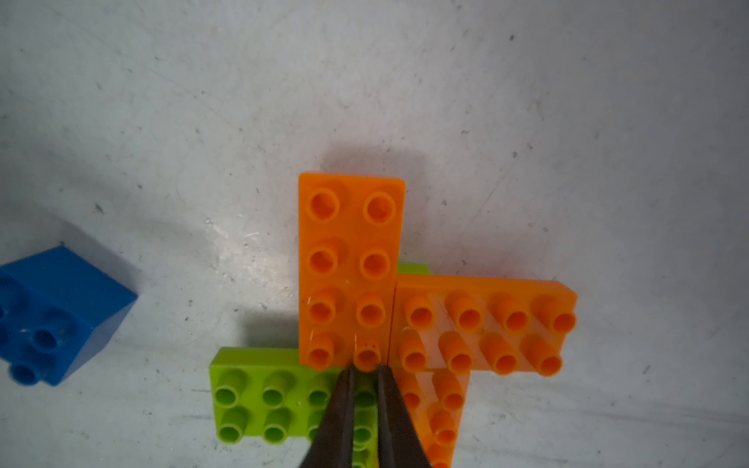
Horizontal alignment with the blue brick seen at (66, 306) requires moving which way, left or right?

Left!

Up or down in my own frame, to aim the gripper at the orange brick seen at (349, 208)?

Up.

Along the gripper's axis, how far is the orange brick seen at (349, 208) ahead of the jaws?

9 millimetres.

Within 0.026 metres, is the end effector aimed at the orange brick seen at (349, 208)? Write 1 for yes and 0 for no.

0

